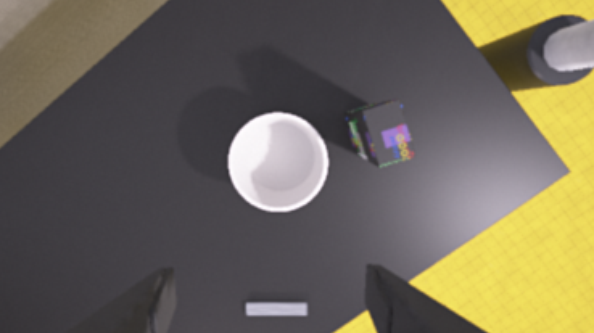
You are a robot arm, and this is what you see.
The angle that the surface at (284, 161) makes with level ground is 0 degrees.
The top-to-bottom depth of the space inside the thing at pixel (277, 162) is 7.7 cm.
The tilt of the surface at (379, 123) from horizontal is 0 degrees.
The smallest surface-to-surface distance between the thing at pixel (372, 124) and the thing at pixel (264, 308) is 23.1 cm.
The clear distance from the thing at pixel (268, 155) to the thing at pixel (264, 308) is 16.3 cm.
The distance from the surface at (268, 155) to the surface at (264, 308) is 22.9 cm.
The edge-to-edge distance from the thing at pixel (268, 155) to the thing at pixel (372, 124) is 4.3 cm.
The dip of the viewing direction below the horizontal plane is 83 degrees.
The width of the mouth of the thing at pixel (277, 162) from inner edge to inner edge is 11.4 cm.
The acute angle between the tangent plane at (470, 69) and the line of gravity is 90 degrees.
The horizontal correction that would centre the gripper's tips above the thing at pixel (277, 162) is 1.5 cm.
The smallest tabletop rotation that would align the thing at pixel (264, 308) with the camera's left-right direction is 1 degree.
